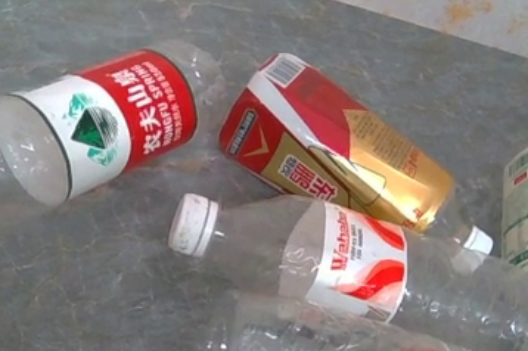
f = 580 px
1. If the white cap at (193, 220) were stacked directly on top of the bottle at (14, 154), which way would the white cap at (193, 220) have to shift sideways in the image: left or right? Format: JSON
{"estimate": "left"}
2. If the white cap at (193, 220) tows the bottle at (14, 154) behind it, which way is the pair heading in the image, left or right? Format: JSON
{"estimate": "right"}
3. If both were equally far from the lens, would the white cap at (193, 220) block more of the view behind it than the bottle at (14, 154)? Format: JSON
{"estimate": "no"}
